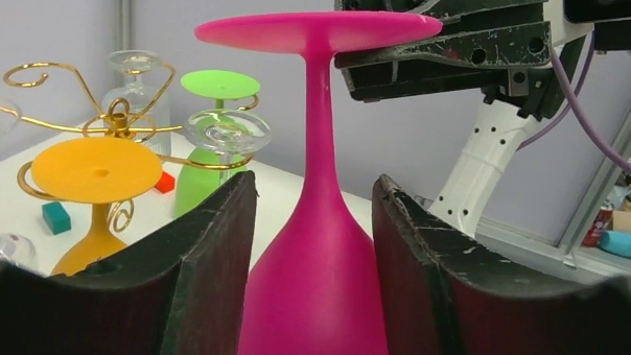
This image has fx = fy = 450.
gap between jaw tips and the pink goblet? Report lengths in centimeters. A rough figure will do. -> 5 cm
